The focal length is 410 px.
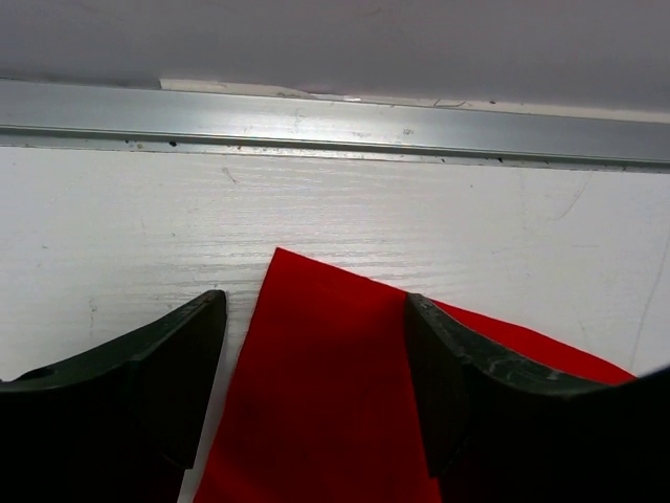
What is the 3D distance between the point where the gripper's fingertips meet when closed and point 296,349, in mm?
18

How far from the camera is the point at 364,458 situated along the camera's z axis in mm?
147

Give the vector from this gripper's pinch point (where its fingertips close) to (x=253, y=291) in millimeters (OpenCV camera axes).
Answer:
(-22, -3, 3)

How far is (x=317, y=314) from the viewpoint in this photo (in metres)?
0.15

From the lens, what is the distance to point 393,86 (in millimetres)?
182

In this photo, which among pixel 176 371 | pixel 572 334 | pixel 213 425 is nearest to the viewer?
pixel 176 371

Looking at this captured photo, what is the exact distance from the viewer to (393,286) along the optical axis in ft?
0.52

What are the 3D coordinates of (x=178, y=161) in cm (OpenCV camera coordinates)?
(-5.7, -3.6, 15.6)

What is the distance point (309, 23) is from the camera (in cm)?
14.9

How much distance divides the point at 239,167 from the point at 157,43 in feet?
0.18

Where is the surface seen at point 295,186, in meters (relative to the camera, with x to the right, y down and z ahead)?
(-0.012, -0.027, 0.160)

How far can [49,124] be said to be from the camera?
0.526ft

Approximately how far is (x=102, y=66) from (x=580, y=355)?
0.22 meters

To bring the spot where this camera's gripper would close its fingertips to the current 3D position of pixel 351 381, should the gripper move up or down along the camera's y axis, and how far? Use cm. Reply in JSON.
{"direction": "down", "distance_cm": 2.9}

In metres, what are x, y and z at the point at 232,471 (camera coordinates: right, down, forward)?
(-0.032, 0.074, 0.141)

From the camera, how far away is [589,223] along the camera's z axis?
6.82 inches

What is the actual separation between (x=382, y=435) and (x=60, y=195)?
5.78 inches

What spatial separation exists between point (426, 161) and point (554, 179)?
5.4cm

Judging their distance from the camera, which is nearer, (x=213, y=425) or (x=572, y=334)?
(x=213, y=425)

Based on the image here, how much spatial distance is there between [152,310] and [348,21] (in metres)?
0.13

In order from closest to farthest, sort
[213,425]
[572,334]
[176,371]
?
[176,371] < [213,425] < [572,334]

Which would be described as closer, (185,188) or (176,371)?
(176,371)

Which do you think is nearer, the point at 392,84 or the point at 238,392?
the point at 238,392

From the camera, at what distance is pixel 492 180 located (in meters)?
0.17

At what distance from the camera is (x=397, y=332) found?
0.506 ft

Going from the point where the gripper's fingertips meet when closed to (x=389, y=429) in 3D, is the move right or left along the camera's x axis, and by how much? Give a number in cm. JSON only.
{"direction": "right", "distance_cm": 2.8}

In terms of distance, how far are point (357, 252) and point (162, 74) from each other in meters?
0.11
